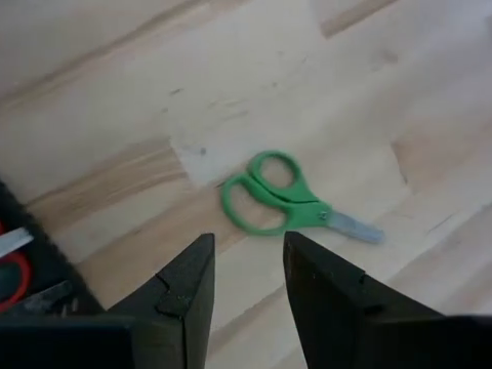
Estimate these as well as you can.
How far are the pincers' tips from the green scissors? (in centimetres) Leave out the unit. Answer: 12.4
